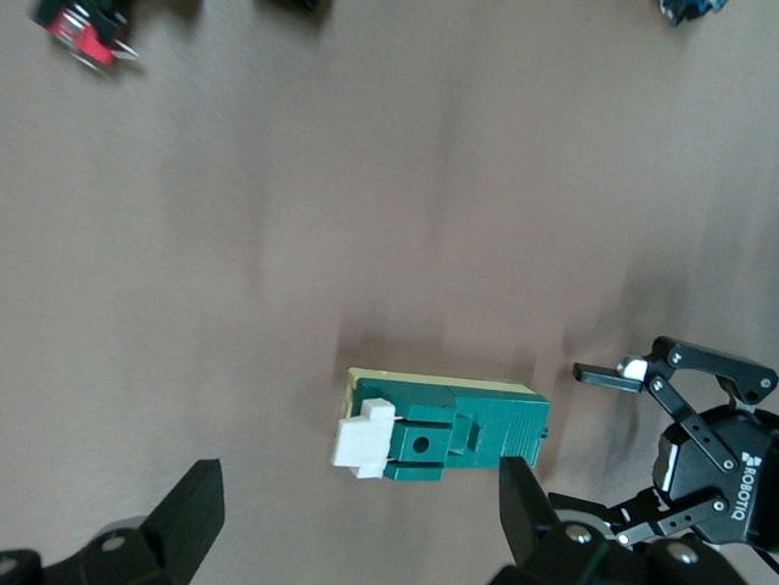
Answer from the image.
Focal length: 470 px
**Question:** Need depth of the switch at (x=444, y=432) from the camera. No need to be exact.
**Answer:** Roughly 23 cm from the viewpoint.

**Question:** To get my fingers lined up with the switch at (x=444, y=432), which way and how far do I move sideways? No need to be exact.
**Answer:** 4 cm right, more or less.

